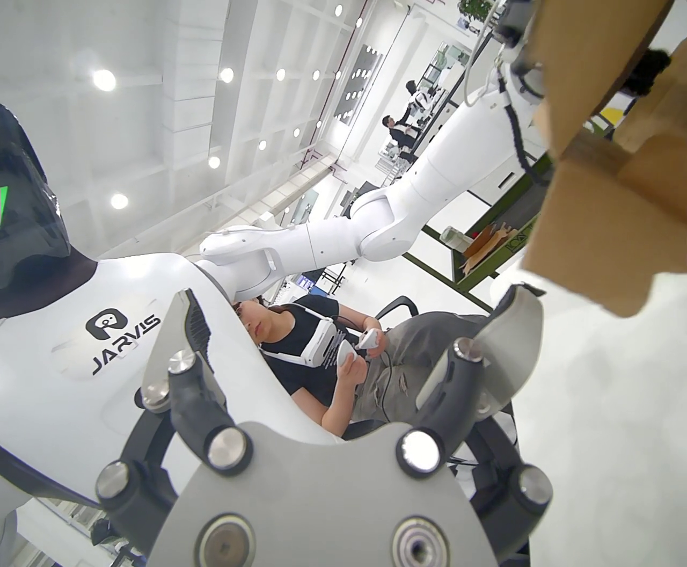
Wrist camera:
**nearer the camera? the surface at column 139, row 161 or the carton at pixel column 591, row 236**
the carton at pixel column 591, row 236

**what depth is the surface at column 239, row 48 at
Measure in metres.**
about 3.873 m

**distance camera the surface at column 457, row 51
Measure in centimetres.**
about 454.5 cm

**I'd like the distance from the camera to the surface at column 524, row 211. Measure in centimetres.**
about 85.5 cm

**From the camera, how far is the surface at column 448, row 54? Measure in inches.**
about 182.9 in

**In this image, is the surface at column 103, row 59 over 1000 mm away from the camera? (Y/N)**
Y

